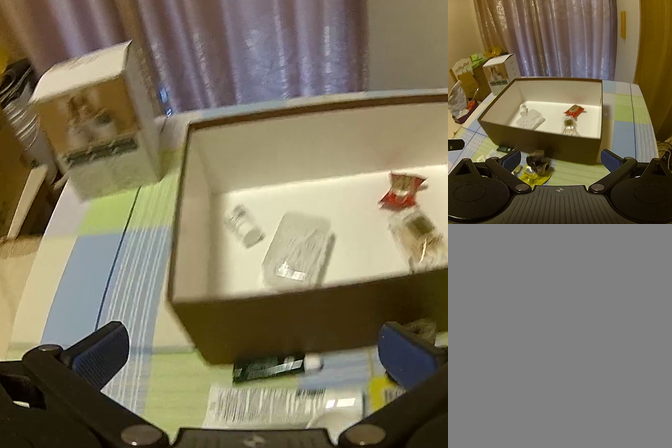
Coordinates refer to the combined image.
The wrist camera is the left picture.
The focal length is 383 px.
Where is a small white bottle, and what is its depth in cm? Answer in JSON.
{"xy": [243, 226], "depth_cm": 43.3}
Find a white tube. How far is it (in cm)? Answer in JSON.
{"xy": [286, 403], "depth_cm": 30.0}
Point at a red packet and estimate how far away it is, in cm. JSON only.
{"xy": [402, 190], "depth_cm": 43.2}
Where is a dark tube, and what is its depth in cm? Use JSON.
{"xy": [271, 368], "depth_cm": 33.3}
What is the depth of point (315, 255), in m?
0.396
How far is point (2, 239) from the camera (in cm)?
96.5
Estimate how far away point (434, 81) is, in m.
0.825
